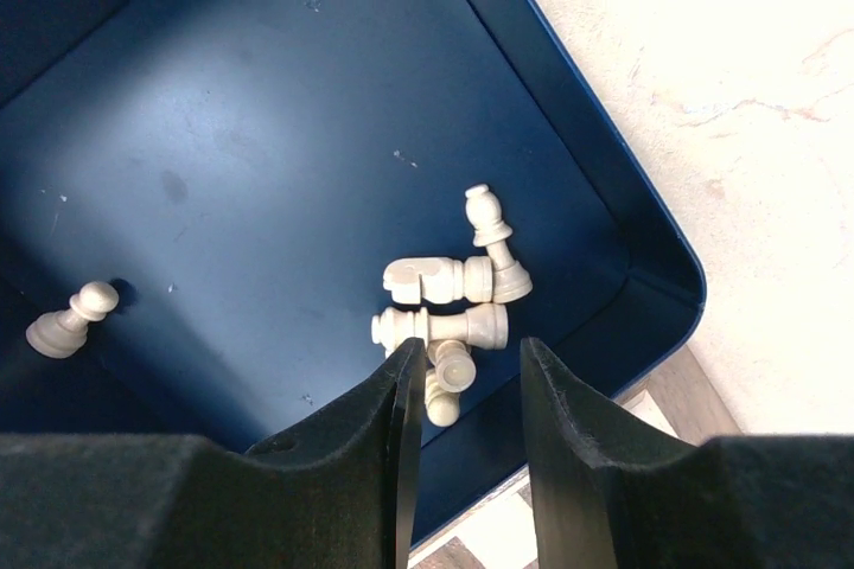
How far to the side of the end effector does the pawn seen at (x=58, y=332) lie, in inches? 5 left
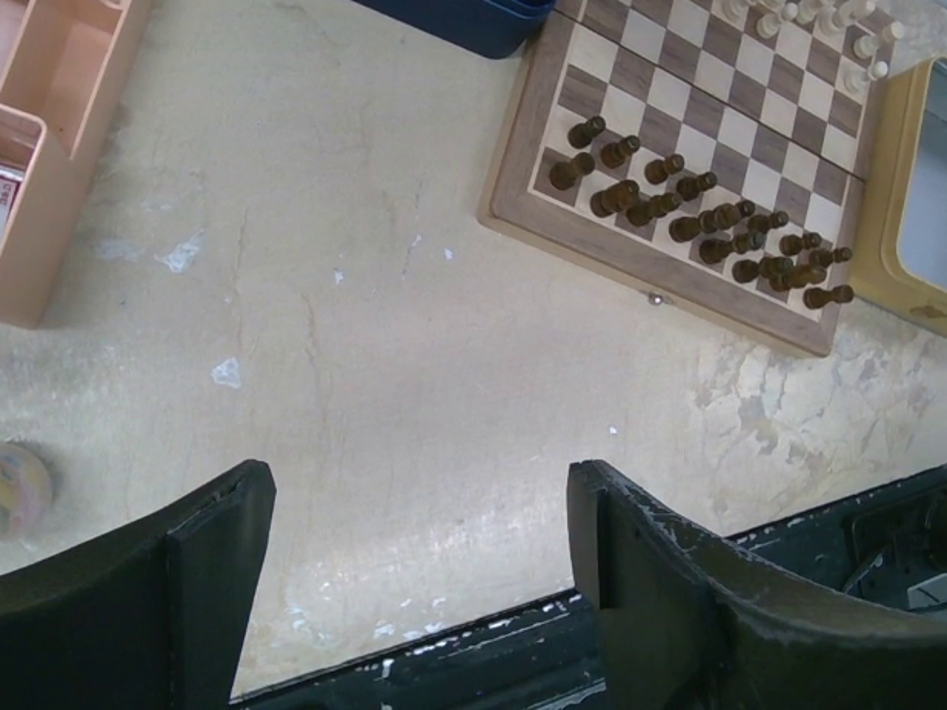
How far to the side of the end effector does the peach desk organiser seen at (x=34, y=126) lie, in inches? 7 left
